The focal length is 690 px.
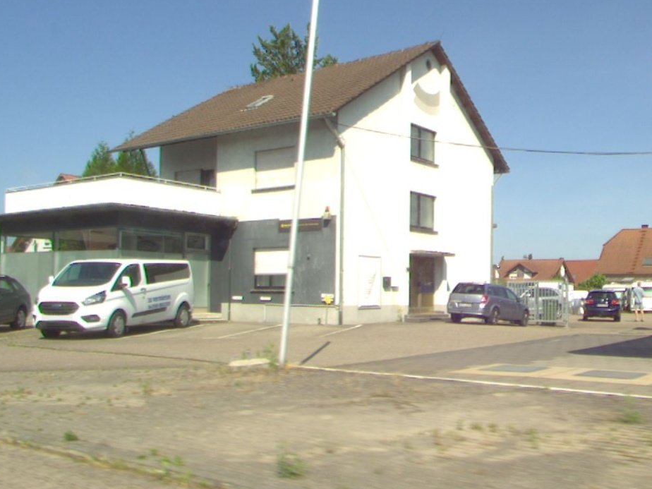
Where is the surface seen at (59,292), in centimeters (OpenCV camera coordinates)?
(-637, 116, 1848)

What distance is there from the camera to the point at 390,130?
972 inches

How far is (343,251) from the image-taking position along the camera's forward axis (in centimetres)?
2254

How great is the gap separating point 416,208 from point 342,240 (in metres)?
4.67

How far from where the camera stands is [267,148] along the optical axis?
986 inches

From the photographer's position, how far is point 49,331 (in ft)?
63.2

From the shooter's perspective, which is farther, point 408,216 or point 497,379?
point 408,216

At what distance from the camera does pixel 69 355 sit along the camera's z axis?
13823 millimetres

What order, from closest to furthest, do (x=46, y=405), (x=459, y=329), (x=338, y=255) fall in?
(x=46, y=405)
(x=459, y=329)
(x=338, y=255)

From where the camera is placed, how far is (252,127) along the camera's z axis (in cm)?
2442

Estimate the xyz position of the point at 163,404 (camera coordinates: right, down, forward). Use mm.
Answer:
(-1631, 1592, 7511)

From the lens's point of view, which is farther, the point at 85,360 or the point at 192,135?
the point at 192,135

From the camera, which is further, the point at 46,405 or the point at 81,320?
the point at 81,320

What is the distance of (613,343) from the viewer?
15.6 meters

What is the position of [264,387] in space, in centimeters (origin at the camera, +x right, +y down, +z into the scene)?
(-70, 164, 848)

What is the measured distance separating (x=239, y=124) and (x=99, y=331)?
8.84 metres

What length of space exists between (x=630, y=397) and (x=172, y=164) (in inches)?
1035

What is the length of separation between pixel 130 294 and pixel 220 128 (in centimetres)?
849

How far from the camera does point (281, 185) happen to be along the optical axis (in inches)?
966

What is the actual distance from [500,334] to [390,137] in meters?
8.98

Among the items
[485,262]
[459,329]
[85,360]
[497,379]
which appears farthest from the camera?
[485,262]

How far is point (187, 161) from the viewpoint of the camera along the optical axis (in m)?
30.1

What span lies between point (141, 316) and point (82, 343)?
3.19 meters
